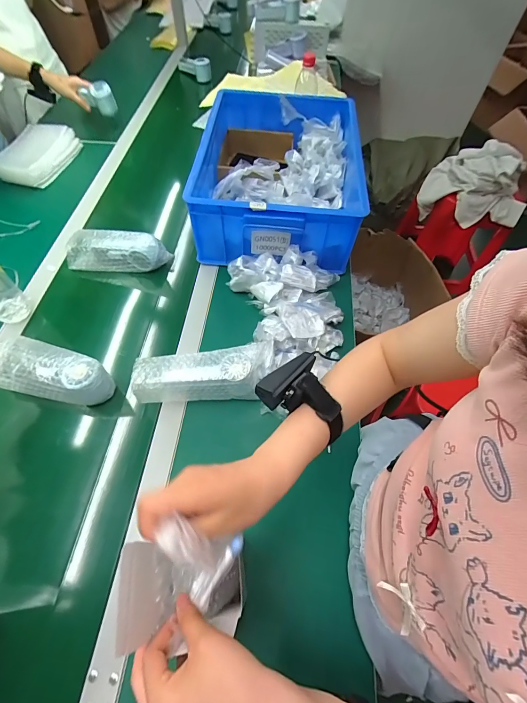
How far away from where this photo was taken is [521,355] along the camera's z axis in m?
0.184

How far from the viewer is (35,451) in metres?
0.807

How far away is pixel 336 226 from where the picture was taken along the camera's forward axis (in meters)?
0.637

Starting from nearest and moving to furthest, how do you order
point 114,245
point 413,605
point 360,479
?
point 413,605 → point 360,479 → point 114,245

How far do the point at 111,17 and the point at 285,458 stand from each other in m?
2.306

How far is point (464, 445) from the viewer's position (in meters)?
0.229

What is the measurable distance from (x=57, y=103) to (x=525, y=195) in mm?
2132

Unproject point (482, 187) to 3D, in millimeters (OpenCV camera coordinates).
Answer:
(753, -567, 1152)

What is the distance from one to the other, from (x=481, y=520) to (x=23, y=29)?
1.506 metres

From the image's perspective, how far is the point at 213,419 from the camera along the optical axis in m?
0.559

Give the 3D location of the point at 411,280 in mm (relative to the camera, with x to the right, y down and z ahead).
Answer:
(621, -296, 1397)

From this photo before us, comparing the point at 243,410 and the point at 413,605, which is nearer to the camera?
the point at 413,605

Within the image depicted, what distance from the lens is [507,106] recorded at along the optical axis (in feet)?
6.554

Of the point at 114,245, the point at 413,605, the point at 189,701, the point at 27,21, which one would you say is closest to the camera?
the point at 189,701

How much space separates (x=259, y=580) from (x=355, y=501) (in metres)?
0.194

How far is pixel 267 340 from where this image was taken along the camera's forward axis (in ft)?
1.948

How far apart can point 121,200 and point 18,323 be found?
993mm

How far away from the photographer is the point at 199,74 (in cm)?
120.4

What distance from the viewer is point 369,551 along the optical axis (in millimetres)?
370

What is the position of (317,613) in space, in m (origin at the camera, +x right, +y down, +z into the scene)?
(0.076, 0.368, 0.468)

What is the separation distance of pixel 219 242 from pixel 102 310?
57.5cm

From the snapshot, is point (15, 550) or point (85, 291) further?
point (85, 291)

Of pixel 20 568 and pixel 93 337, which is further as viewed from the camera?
pixel 93 337
